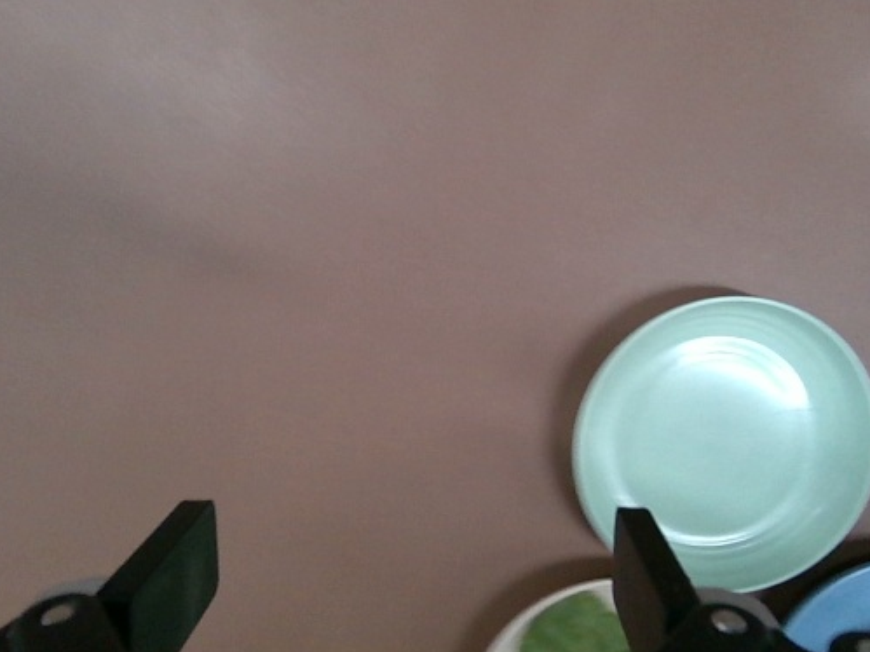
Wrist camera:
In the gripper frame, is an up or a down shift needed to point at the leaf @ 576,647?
down

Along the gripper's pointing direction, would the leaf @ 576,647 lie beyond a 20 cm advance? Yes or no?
yes

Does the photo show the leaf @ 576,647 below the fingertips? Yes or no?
yes

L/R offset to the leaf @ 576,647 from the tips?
right: 8.8 cm

